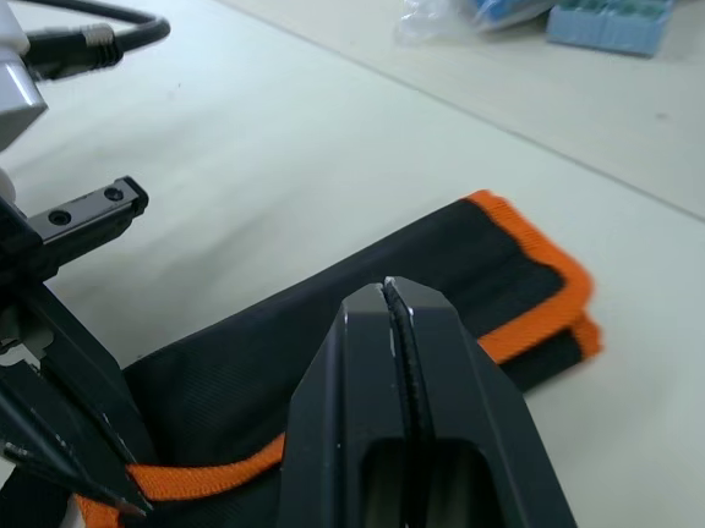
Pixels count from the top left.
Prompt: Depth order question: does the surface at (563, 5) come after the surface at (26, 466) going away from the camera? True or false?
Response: True

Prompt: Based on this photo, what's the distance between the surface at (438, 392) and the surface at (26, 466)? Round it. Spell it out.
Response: Four inches

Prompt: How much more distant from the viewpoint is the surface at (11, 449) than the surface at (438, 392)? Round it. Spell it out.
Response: Two inches

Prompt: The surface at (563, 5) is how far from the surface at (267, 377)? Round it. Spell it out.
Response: Twelve inches

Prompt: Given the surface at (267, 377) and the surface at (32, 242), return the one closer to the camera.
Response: The surface at (32, 242)

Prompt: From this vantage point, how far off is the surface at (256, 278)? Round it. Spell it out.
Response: Eight inches

